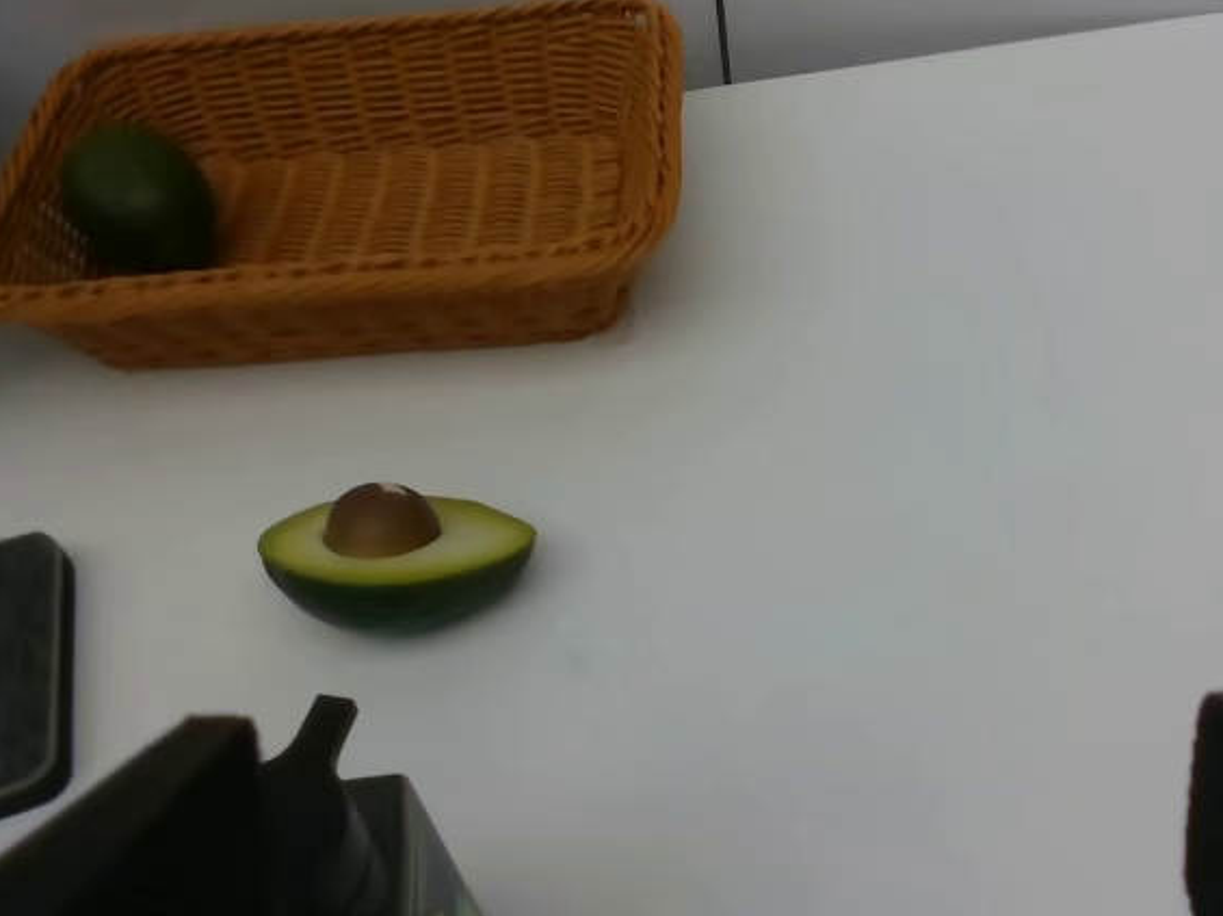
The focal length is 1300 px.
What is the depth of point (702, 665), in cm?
43.9
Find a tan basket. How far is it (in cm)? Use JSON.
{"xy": [457, 180], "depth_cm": 63.3}
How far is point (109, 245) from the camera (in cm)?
57.9
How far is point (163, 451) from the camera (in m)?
0.537
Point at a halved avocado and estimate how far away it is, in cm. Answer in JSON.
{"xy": [457, 572], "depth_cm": 43.3}
